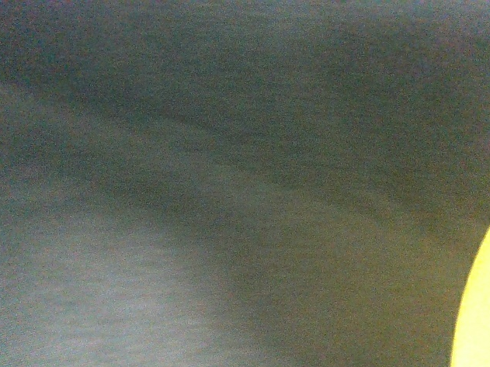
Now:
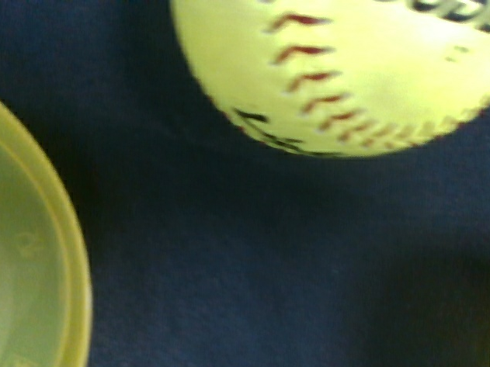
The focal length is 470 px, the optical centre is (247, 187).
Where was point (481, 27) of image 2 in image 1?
out of view
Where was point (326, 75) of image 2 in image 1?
out of view
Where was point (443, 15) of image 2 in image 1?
out of view
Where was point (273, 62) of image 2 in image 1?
out of view
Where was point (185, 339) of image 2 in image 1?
out of view
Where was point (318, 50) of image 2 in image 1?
out of view
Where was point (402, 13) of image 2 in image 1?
out of view
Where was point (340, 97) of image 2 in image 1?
out of view
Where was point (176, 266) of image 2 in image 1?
out of view
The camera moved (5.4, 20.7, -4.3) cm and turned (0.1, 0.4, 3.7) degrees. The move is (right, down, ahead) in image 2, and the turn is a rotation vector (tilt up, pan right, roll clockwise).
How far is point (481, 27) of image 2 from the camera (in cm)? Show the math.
Match in image 1: out of view, so can't triangulate
Depth by eye ≈ 9.3 cm
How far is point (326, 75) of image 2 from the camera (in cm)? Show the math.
Match in image 1: out of view, so can't triangulate
Depth by eye ≈ 9.6 cm
